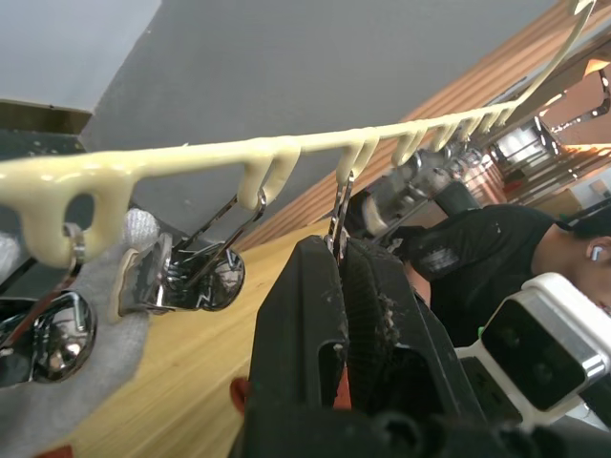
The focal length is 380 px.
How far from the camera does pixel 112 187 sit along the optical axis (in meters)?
0.069

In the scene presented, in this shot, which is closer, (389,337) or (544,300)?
(389,337)

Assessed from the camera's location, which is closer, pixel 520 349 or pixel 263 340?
pixel 263 340

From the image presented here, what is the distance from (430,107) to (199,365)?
0.465 m

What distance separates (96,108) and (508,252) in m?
1.150

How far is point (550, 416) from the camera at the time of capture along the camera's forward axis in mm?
156

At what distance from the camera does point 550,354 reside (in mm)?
150

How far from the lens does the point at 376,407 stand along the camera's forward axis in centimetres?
6.6

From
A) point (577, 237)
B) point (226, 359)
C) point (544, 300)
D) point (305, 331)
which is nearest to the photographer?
point (305, 331)

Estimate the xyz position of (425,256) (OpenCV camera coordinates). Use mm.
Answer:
(290, 66, 920)

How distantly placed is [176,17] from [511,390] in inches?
36.15

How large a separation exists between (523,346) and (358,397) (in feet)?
0.423

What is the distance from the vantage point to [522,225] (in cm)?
87.5

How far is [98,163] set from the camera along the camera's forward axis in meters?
0.066

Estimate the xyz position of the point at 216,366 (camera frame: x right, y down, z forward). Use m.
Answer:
(-0.079, 0.120, 0.328)

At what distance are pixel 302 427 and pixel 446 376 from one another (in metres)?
0.025

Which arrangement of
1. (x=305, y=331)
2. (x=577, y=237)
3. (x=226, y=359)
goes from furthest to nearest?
(x=577, y=237), (x=226, y=359), (x=305, y=331)

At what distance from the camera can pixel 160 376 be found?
0.964ft

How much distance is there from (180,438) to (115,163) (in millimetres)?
273

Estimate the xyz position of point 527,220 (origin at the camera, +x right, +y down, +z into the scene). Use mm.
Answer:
(519, -20, 877)

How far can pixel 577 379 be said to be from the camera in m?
0.141

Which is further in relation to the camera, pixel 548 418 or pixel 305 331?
pixel 548 418

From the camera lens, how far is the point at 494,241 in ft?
2.886
